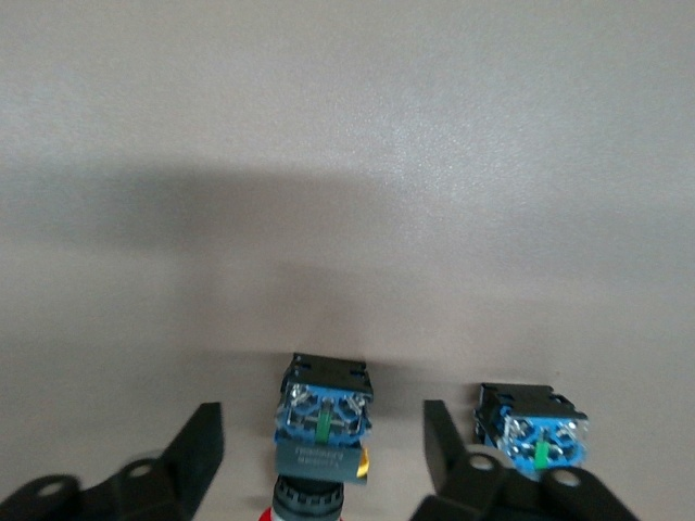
1. Find the distance between the spot at (40, 28) and the camera. In cm, please. Digits only.
14.5
2. Is there a button in view? Reply YES or NO.
YES
3. How far away does the spot at (278, 174) sit from the point where this was shot, in cm? Digits only.
15.9
